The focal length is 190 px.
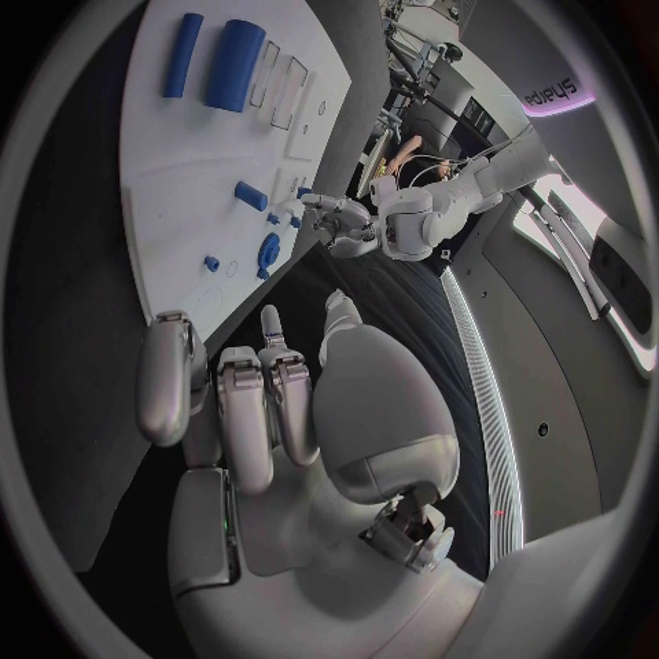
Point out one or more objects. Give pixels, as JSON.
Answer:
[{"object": "board", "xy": [172, 180]}]

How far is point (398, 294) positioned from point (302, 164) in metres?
1.545

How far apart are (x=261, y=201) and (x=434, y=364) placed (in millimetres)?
1528

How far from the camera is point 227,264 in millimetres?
230

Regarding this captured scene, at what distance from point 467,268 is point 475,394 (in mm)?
1919

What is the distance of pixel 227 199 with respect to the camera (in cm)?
15.6

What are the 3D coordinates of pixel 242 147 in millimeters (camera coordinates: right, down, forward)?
(-84, -150, 145)

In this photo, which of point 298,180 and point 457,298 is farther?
point 457,298

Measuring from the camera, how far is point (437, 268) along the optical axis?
3.019 metres

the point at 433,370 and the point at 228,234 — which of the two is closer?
the point at 228,234

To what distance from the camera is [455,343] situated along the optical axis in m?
1.810

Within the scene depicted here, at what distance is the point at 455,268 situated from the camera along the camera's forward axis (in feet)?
9.304

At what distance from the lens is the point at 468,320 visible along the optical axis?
1.940 m

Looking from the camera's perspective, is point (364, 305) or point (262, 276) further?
point (364, 305)

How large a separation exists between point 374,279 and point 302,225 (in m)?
1.137

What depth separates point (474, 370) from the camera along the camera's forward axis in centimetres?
150.3

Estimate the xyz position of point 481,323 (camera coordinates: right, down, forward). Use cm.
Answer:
(184.2, -5.4, 171.0)

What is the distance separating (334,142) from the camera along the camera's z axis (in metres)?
0.348
